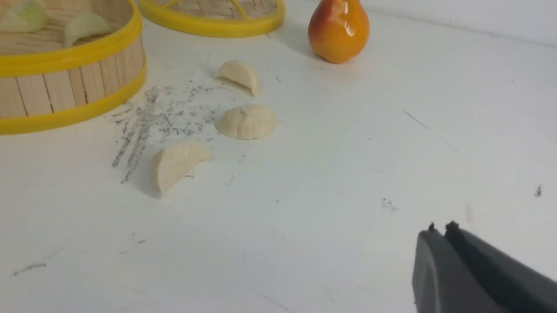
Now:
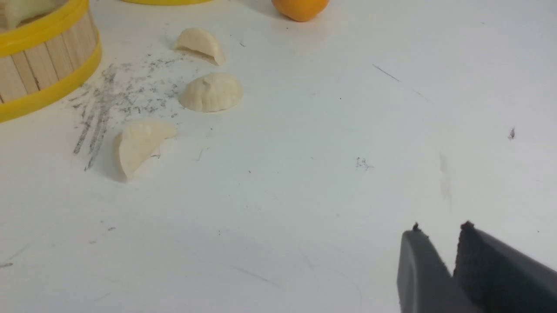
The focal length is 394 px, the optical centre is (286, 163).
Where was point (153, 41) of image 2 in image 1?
[195, 69]
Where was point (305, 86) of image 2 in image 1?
[335, 124]
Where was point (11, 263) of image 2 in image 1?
[44, 265]
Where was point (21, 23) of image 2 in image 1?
[78, 41]
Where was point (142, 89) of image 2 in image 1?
[181, 112]
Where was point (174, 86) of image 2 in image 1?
[211, 112]
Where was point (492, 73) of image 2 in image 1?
[520, 130]
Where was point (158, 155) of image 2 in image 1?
[191, 176]
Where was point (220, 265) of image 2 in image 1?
[243, 289]
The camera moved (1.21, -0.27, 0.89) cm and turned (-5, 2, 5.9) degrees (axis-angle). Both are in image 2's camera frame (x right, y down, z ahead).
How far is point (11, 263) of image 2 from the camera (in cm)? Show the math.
Match in image 1: (44, 265)
Lens distortion: small
Without the rotation = (44, 265) rotated by (5, -2, -5.9) degrees = (40, 256)
Parallax in x = 40 - 11 = 29 px
Pixels from centre = 40 - 286 = -246 px
Depth = (focal length · move right - pixels from centre · move ahead) / parallax = (394 · 1.21 - (-246) · 0.89) / 29 = (476.74 - (-218.94)) / 29 = 695.68 / 29 = 24.0 cm
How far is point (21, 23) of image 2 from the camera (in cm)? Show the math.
Match in image 1: (78, 41)
Lens distortion: small
Without the rotation = (78, 41) rotated by (5, -2, -5.9) degrees = (40, 24)
Parallax in x = 40 - 21 = 19 px
Pixels from centre = 40 - 286 = -246 px
Depth = (focal length · move right - pixels from centre · move ahead) / parallax = (394 · 1.21 - (-246) · 0.89) / 19 = (476.74 - (-218.94)) / 19 = 695.68 / 19 = 36.6 cm
